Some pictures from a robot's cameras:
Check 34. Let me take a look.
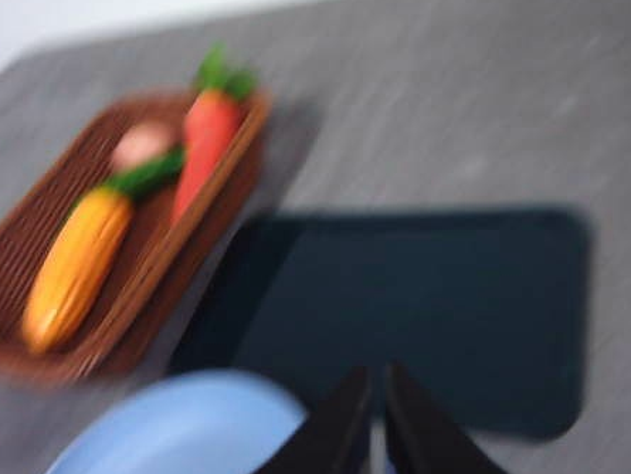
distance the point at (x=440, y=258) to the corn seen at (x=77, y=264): 273 mm
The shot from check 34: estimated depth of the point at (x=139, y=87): 776 mm
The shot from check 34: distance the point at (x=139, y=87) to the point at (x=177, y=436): 495 mm
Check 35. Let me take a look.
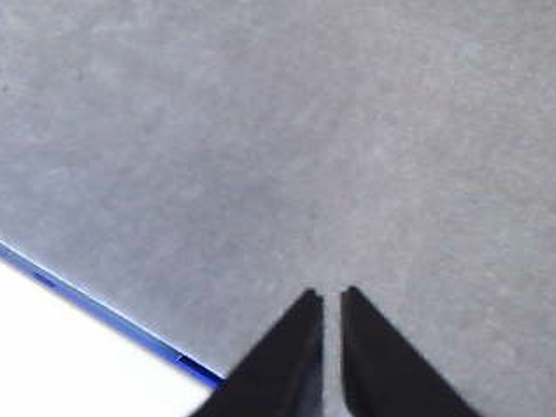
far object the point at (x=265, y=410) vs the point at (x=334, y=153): The point at (x=334, y=153)
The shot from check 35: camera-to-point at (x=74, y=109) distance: 399 mm
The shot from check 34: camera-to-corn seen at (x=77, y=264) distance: 500 mm
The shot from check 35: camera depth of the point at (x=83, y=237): 378 mm
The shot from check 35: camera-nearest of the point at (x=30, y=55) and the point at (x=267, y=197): The point at (x=267, y=197)
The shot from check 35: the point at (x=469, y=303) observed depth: 305 mm
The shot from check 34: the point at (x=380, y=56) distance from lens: 621 mm
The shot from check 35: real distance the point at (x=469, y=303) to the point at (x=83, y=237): 180 mm
